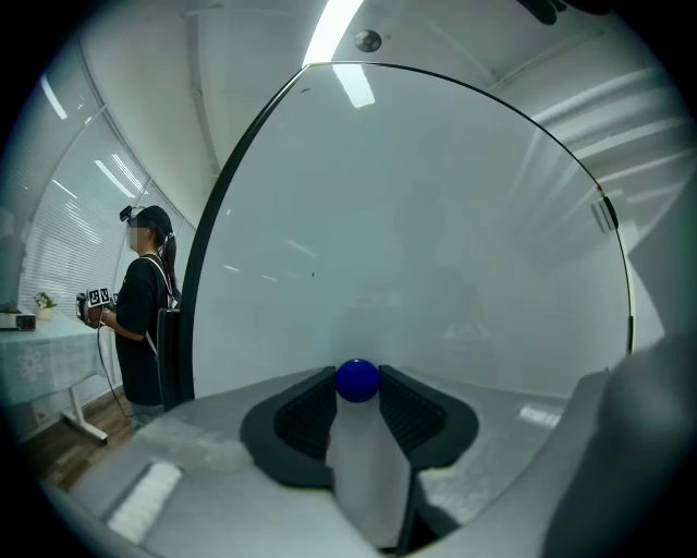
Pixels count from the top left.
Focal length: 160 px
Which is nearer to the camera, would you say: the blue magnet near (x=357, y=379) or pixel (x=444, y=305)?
Should be the blue magnet near (x=357, y=379).

